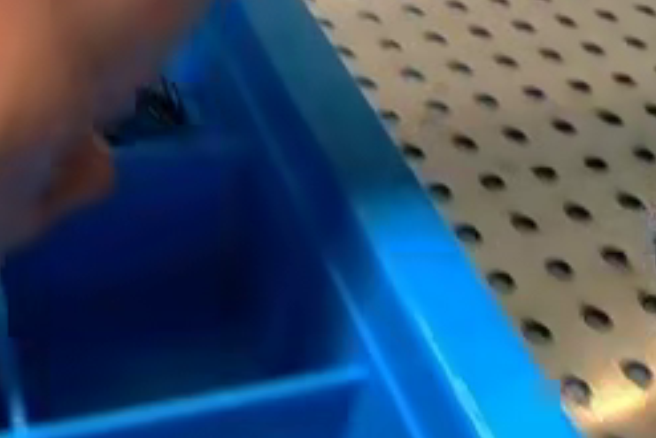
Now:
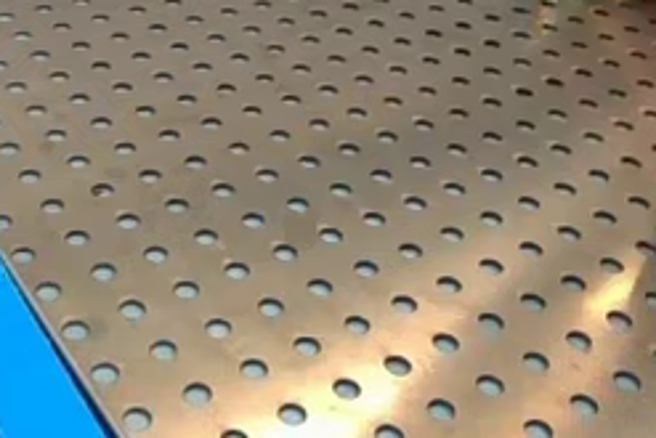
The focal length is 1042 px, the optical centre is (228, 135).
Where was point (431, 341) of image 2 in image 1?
out of view
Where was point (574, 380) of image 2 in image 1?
out of view
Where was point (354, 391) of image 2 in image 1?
out of view
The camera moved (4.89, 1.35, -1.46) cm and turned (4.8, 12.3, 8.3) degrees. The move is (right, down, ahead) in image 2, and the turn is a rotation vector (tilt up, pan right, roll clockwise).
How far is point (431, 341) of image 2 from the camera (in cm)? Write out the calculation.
In image 1: out of view, so can't triangulate
Estimated depth ≈ 27.3 cm
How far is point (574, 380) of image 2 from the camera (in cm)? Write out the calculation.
In image 1: out of view, so can't triangulate
Estimated depth ≈ 26.5 cm
